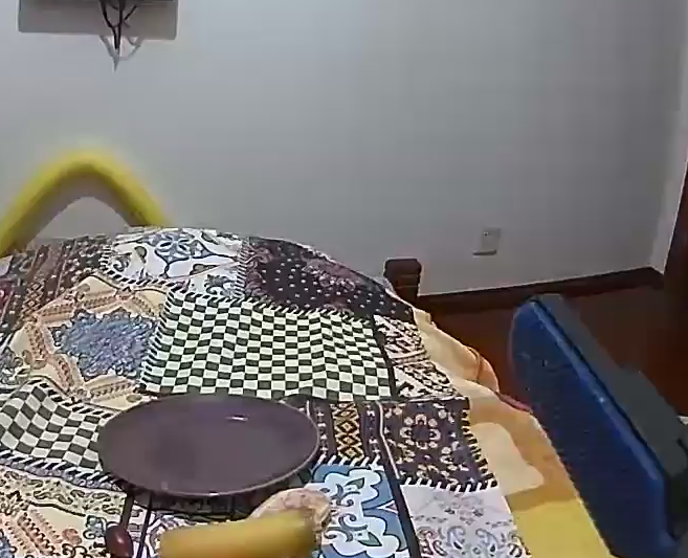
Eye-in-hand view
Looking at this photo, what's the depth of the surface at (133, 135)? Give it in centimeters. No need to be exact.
About 160 centimeters
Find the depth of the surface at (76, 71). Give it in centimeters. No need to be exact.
About 148 centimeters
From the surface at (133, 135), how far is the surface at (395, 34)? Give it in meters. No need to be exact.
About 0.78 meters
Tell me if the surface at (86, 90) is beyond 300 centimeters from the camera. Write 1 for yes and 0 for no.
0
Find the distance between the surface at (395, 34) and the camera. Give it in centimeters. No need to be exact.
About 171 centimeters
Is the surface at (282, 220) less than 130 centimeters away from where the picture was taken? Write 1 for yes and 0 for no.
0
